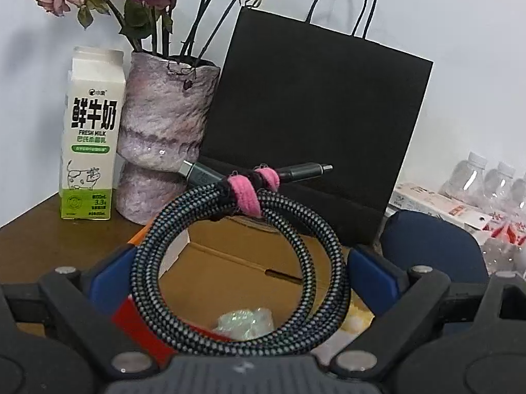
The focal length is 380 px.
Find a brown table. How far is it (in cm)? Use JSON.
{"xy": [12, 246], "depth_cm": 39.7}
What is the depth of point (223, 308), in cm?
41.0
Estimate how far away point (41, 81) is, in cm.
63.5
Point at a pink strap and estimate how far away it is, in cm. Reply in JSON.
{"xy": [250, 191], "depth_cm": 16.2}
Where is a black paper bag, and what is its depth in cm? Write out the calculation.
Position in the image: (314, 117)
Endpoints: (213, 97), (403, 157)
Apparent size = √((403 - 213)² + (157 - 97)²) = 199 px
Real size ≈ 25.2 cm
Distance from the camera = focal length × real size / apparent size = 380 × 25.2 / 199 = 48.1 cm
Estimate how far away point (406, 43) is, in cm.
53.0
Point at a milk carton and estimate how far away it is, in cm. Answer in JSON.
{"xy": [91, 143], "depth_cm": 47.3}
